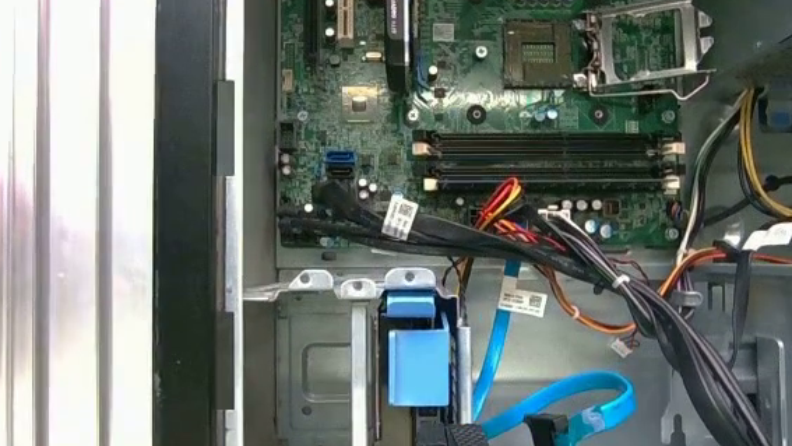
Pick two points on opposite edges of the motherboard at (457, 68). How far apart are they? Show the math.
True size ≈ 22.3 cm
Opposite edges: (279, 66), (652, 71)
Size in pixels = √((652 − 279)² + (71 − 66)²) = 373 px
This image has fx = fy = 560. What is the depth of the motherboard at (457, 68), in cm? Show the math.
Depth = focal length × true size ÷ size in pixels = 560 × 22.3 ÷ 373 = 33.5 cm
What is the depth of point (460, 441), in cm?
15.1
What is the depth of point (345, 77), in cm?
33.7
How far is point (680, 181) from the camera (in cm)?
34.3
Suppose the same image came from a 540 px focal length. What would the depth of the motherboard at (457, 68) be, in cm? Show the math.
Depth = focal length × true size ÷ size in pixels = 540 × 22.3 ÷ 373 = 32.3 cm
